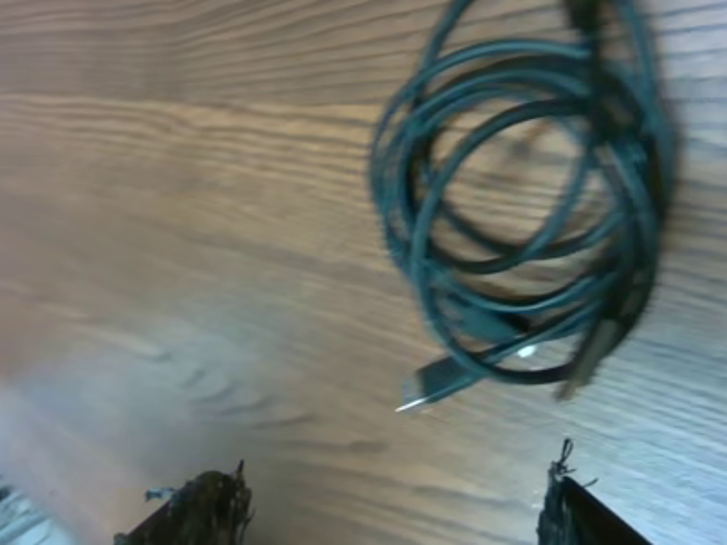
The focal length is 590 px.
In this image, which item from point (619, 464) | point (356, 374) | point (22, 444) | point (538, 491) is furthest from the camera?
point (22, 444)

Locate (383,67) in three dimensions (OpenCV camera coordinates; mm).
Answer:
(9, -86, 247)

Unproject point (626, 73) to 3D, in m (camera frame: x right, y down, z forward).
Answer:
(0.087, -0.066, 0.189)

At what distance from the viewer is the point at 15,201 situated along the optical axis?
488 millimetres

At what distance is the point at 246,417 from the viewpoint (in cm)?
36.3

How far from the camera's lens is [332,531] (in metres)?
0.337

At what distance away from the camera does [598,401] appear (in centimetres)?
22.0

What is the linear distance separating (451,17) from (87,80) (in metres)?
0.266

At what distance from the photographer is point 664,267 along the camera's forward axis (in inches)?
7.65

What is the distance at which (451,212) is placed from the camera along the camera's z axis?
0.793 feet

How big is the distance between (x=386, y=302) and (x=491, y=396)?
2.52 inches

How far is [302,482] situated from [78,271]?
242 mm

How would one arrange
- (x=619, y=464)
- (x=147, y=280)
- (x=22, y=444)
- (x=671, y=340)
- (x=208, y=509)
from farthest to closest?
(x=22, y=444) > (x=147, y=280) > (x=619, y=464) > (x=671, y=340) > (x=208, y=509)

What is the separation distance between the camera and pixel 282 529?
0.368 meters

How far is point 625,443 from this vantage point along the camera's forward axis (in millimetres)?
216

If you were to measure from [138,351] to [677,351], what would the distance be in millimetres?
354

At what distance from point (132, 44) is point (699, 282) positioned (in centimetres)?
32.2

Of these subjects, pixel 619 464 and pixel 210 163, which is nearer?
pixel 619 464

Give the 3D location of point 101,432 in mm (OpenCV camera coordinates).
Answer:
(-215, 132, 490)

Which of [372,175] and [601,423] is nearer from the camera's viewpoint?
[601,423]

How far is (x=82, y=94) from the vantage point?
39.3cm

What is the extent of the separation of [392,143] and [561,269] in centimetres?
8.9

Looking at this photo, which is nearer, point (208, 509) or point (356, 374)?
point (208, 509)
